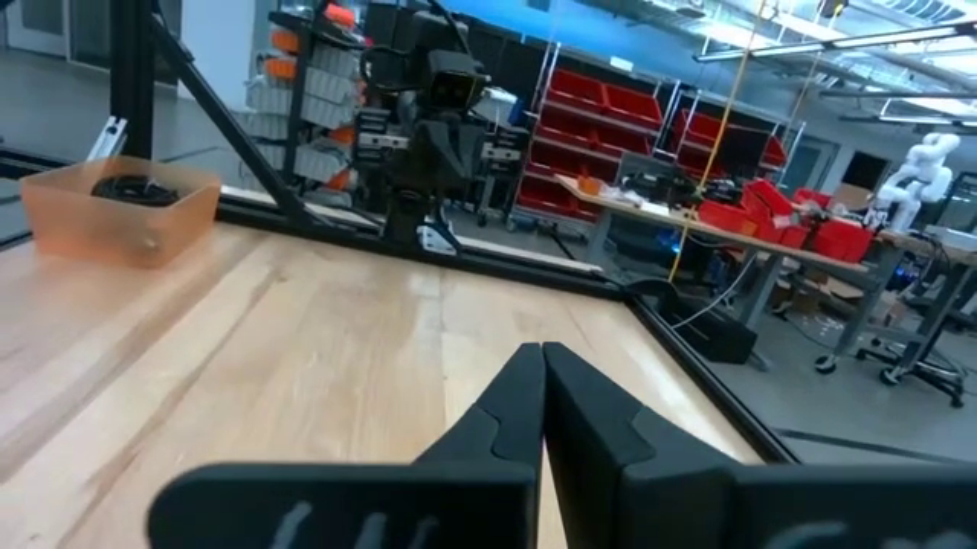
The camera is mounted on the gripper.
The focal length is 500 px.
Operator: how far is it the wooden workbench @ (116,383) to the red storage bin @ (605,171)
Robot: The distance is about 173.6 in.
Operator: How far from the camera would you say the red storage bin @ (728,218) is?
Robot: About 102.7 in.
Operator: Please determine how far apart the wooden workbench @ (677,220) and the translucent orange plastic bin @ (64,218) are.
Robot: 97.3 in or so.
